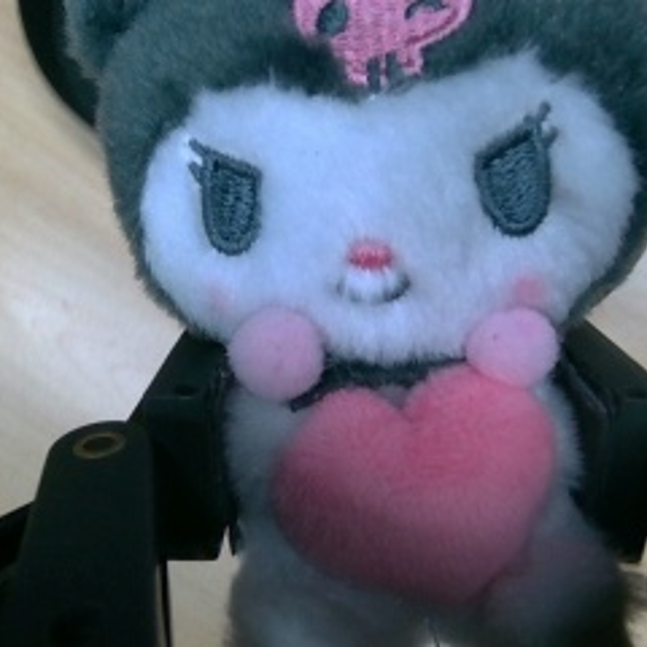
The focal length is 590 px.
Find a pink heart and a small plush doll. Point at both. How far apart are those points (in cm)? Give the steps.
Pink heart: at (411, 486), depth ≈ 6.3 cm
Small plush doll: at (389, 160), depth ≈ 6.2 cm
Difference in the image plane ≈ 3.5 cm
Depth difference = 6.3 - 6.2 = 0.1 cm
Distance = sqrt(difference in the image plane^2 + depth difference^2) = sqrt(3.5^2 + 0.1^2) = 3.5 cm
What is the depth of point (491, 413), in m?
0.069
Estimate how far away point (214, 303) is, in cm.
7.3
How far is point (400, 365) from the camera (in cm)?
7.3
